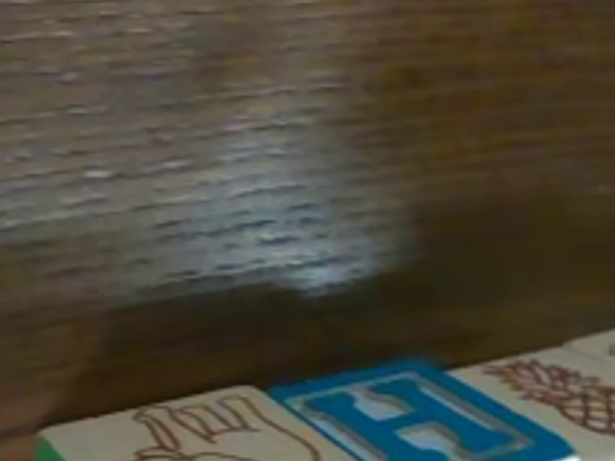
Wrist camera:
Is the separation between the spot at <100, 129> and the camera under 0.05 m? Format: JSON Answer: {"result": false}
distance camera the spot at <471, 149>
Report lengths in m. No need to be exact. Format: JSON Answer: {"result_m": 0.14}
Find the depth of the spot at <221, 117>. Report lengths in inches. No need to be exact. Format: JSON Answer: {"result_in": 4}
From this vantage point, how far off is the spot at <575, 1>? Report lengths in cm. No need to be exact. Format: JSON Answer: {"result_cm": 14}
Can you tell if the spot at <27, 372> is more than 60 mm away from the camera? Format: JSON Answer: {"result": true}
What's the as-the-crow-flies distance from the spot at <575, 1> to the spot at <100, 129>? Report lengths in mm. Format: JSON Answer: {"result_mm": 73}
